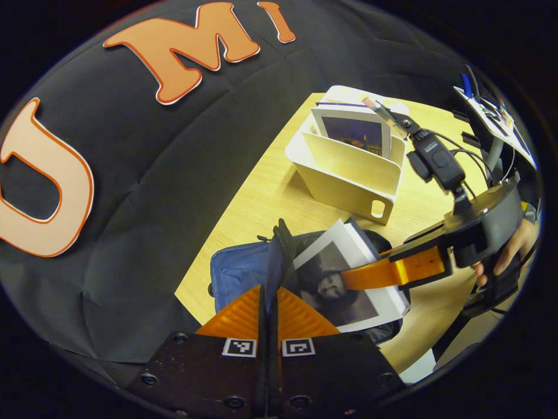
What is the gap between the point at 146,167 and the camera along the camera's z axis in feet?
0.984

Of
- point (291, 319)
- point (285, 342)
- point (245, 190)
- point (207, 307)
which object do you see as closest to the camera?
point (285, 342)

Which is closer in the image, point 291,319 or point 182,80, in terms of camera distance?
point 291,319

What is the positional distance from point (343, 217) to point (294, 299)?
0.379 metres

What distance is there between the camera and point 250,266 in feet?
1.214

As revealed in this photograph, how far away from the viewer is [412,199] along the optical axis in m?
0.401

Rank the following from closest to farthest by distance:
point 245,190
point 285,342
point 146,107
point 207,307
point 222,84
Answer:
point 285,342
point 146,107
point 222,84
point 207,307
point 245,190

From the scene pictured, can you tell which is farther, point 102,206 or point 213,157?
point 213,157

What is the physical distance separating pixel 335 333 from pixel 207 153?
1.578 ft

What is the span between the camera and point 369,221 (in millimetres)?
423

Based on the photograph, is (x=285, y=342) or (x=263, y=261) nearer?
(x=285, y=342)

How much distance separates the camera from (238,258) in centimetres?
38.0

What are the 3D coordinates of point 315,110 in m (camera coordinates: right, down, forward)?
(0.081, -0.232, 0.332)

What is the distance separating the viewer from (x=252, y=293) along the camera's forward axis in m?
0.120

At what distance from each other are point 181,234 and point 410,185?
2.164ft

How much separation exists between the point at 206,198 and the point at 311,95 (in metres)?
0.697

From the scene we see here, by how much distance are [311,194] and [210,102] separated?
375mm

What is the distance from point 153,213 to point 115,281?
0.758 ft

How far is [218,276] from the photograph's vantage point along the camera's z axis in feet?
1.203

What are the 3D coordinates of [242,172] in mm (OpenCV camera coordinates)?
(-121, -141, 600)

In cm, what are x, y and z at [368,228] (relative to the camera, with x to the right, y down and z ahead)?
(22.1, 5.2, 41.5)

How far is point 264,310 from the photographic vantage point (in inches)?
3.87

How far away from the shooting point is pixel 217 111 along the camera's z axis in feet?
1.283
